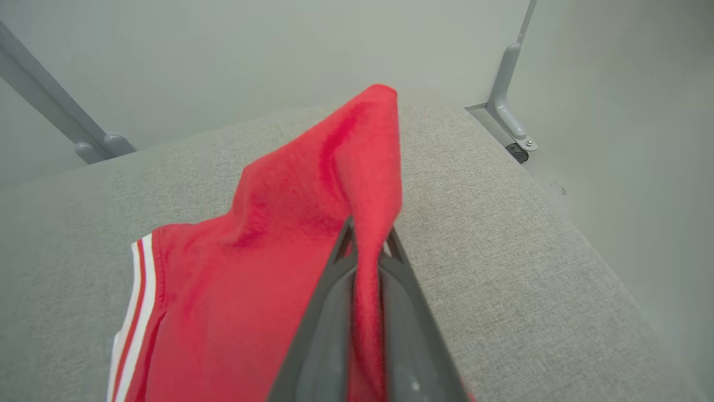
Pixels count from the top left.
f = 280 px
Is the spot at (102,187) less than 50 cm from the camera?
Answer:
yes
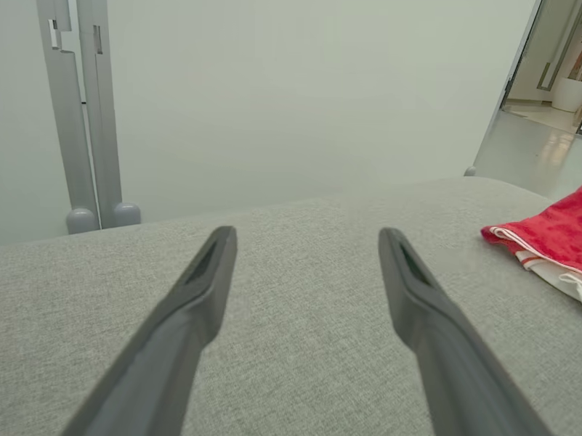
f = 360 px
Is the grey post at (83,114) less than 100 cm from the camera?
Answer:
yes
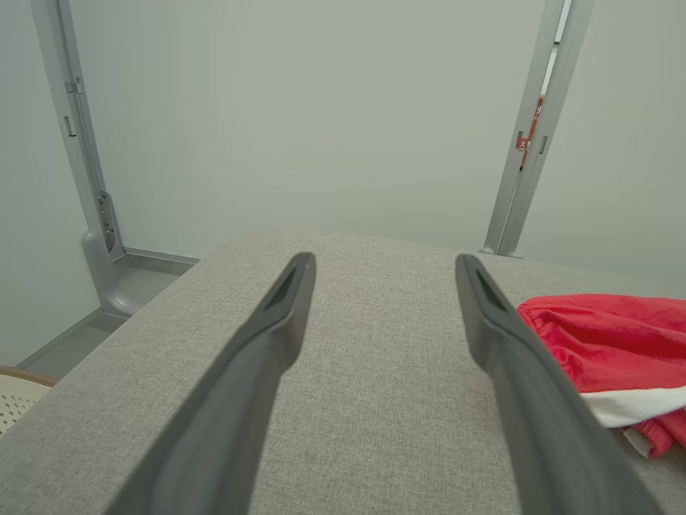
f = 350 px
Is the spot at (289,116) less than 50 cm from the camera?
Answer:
no
